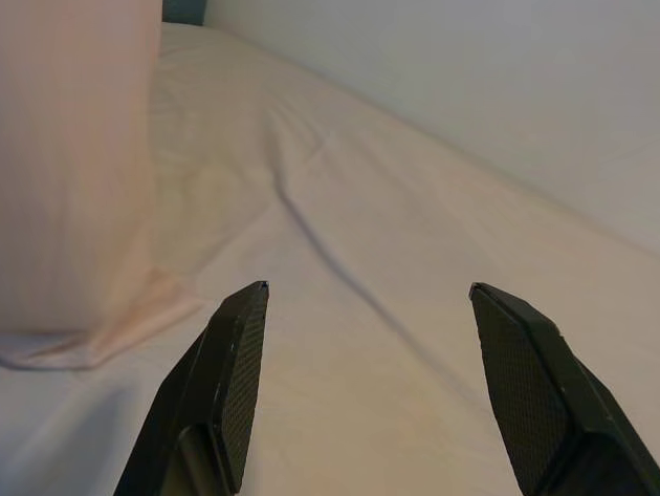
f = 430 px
the point at <545, 483> distance from lens (inches): 2.9
the point at <240, 384> distance from viewpoint (inches): 3.2
dist the point at <510, 176> to the point at <310, 191> (inches): 20.8
the point at <329, 243> depth (from camera) (inches): 14.4
